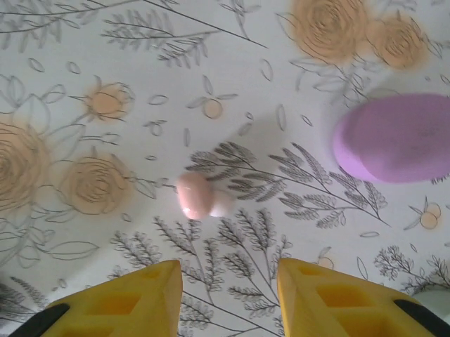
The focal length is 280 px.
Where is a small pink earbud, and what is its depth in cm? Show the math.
Position in the image: (200, 201)
Endpoints: (177, 183), (222, 216)
Apparent span = sqrt((222 - 177)^2 + (216 - 183)^2) = 56 px
Real span: about 2.7 cm
Depth = focal length * real span / apparent span = 280 * 2.7 / 56 = 13.5 cm
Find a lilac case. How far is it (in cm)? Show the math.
Position in the image: (392, 140)
Endpoints: (391, 97), (391, 182)
Apparent span = 182 - 97 = 85 px
Real span: about 3.8 cm
Depth = focal length * real span / apparent span = 280 * 3.8 / 85 = 12.5 cm
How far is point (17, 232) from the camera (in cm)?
12.0
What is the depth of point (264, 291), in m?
0.138
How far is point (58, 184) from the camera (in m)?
0.123
